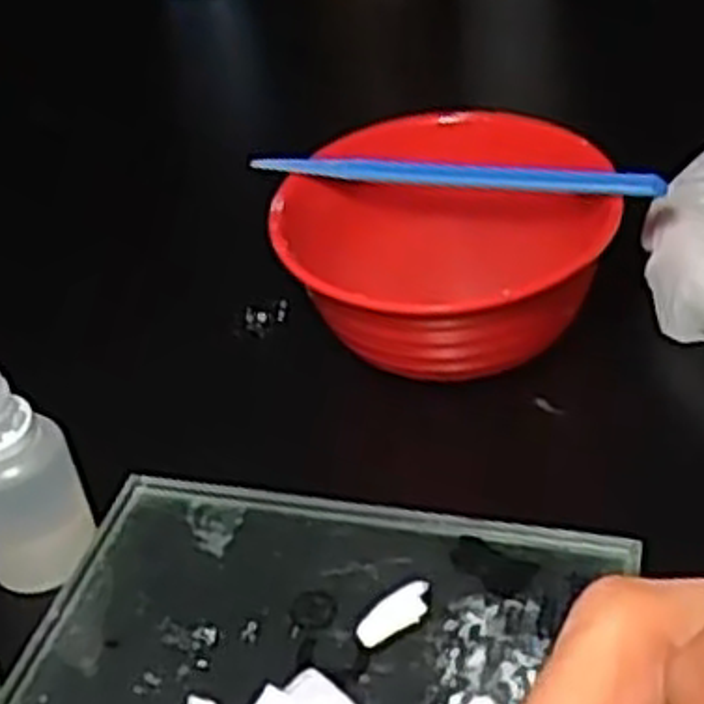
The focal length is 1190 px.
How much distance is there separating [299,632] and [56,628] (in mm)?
65

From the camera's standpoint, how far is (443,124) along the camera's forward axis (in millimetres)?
414

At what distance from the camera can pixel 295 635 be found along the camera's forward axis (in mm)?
315

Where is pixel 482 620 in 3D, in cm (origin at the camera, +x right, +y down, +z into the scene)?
(3.3, 6.7, 30.4)

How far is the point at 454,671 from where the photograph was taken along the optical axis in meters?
0.29

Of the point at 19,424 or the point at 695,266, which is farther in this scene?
the point at 695,266

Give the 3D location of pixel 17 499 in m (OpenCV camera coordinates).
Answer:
(-0.089, 0.039, 0.330)

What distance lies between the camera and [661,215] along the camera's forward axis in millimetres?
391

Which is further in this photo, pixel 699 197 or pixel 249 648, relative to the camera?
pixel 699 197

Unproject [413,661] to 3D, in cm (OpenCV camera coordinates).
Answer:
(1.5, 7.5, 29.9)

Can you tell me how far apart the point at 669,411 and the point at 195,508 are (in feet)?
0.53

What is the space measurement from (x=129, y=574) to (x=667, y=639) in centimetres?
20.7

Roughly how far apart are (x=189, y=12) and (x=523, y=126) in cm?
32.6

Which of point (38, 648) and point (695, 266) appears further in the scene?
point (695, 266)

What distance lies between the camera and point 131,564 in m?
0.34

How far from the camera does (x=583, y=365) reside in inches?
15.88

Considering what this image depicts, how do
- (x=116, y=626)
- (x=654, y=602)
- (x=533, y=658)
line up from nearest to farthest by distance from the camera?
(x=654, y=602) → (x=533, y=658) → (x=116, y=626)

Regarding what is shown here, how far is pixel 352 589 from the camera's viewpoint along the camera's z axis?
0.32 m

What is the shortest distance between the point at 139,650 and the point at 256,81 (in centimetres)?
43.9

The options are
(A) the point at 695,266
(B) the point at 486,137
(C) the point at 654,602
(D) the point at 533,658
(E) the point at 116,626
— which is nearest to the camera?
(C) the point at 654,602

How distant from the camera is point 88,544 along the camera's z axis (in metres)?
0.35

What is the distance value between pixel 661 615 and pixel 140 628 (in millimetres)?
188

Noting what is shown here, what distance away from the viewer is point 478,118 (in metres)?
0.41
